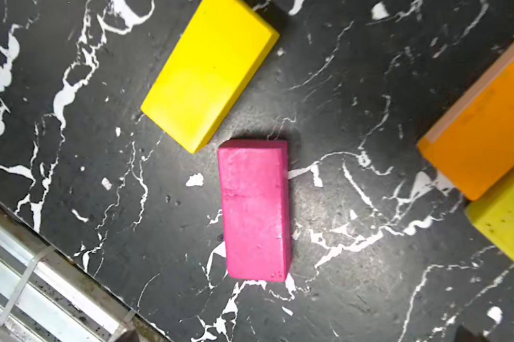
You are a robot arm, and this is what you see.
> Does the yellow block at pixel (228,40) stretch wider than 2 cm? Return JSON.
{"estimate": true}
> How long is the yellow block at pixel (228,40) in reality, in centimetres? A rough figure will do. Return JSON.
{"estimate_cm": 6}
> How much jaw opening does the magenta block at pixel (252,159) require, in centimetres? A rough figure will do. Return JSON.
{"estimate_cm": 3}
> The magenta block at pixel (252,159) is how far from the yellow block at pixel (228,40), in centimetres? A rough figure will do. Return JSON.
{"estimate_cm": 5}
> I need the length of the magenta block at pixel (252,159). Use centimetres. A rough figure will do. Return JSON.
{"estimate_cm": 6}
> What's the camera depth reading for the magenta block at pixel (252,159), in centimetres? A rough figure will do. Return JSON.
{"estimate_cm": 15}
